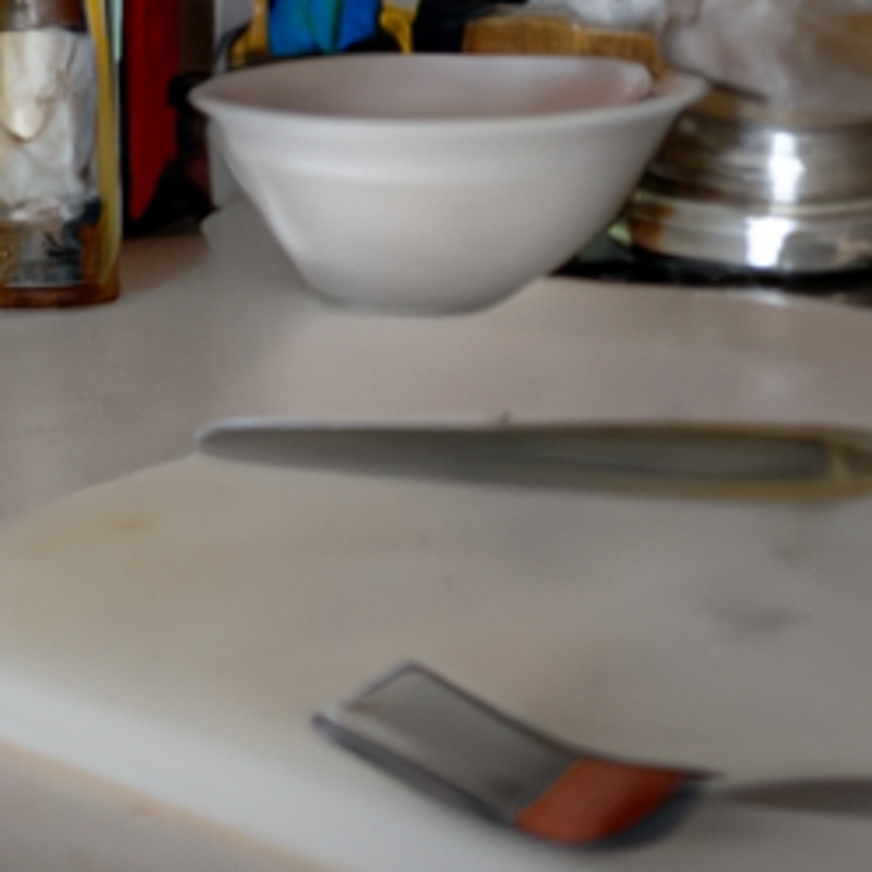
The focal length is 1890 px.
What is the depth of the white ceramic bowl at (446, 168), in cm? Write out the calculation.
Opposite edges: (191, 94), (700, 94)
Real size ≈ 22.8 cm
Size in pixels = 700 − 191 = 509 px
Distance = focal length × real size / size in pixels = 1890 × 22.8 / 509 = 84.7 cm
